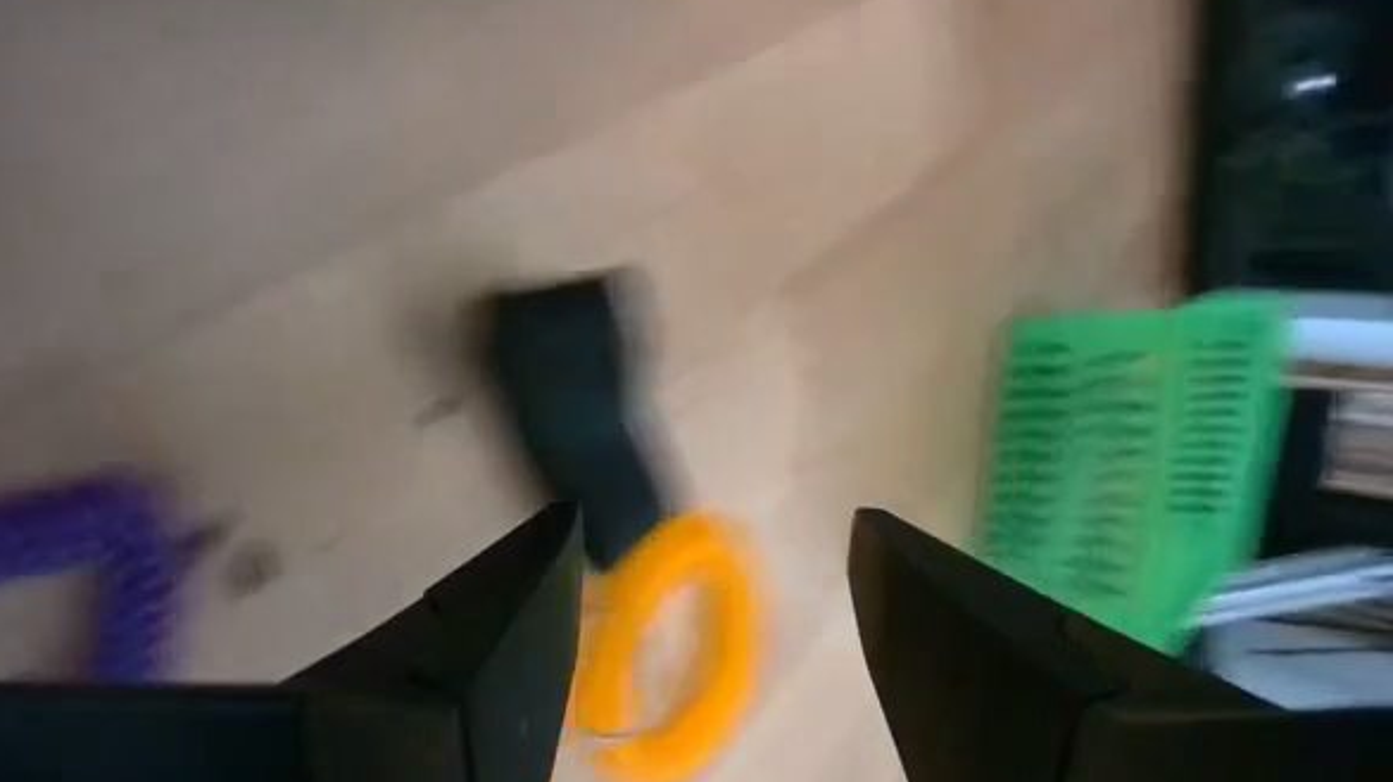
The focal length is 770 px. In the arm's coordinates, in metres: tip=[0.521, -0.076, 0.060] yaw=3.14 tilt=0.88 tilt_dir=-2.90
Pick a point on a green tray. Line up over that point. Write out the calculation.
Green tray: pixel (1123, 464)
Going straight down, the gripper lands at: (569, 500)
Offset right in the picture ≈ 0.191 m
Offset up in the picture ≈ -0.022 m, ignoring height (the point only appears above the landing spot because of the viewpoint)
Picture right, in the arm's axes = (cos(yaw), sin(yaw)) = (cos(3.14), sin(3.14)) = (-1.000, 0.002)
Picture up, in the arm's axes = (-sin(yaw), cos(yaw)) = (-0.002, -1.000)
Move = offset right * picture right + offset up * picture up = 0.191 * (-1.000, 0.002) + (-0.022) * (-0.002, -1.000) = (-0.191, 0.022) m
Goal = tip + move = (0.521, -0.076) + (-0.191, 0.022) = (0.330, -0.054) m
Length of the move = sqrt((-0.191)^2 + 0.022^2) = 0.192 m
Lined up before moving (within 0.02 m)? 0.192 >= 0.02, so no
